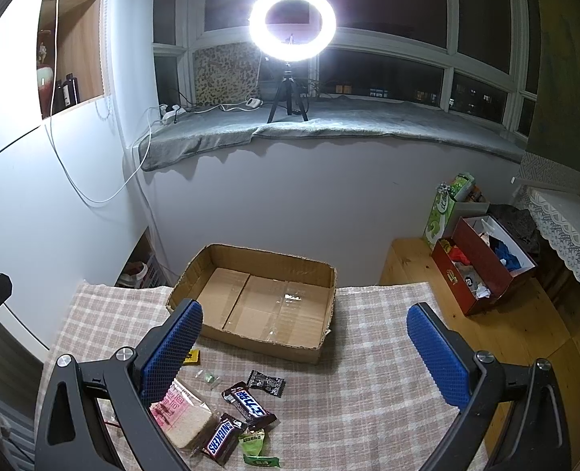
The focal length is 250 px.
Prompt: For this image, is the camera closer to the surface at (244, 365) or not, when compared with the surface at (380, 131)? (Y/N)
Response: Y.

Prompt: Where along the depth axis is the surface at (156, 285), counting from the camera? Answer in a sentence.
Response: In this image, the depth of the surface at (156, 285) is roughly 94.3 centimeters.

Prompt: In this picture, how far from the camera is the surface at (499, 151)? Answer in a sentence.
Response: The range from the camera to the surface at (499, 151) is 67.2 centimeters.

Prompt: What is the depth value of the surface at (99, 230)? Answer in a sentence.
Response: By my estimate, the surface at (99, 230) is 56.3 centimeters from the camera.

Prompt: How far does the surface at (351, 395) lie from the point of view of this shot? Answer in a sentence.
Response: The z-distance from the camera to the surface at (351, 395) is 29.6 centimeters.

